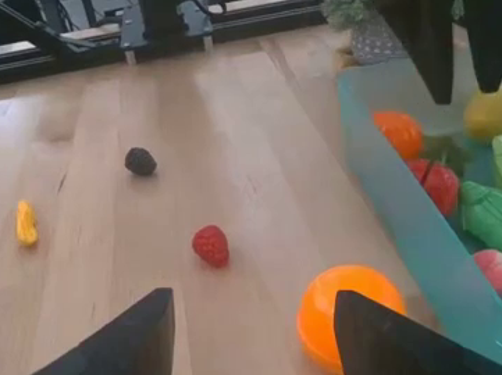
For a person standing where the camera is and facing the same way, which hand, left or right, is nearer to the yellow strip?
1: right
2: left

2

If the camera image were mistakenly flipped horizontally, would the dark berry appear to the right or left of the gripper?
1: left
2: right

2

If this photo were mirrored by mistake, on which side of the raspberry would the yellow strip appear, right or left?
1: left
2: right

2

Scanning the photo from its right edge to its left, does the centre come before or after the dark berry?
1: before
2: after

1

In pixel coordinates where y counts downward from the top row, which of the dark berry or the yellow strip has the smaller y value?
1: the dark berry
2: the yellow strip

1

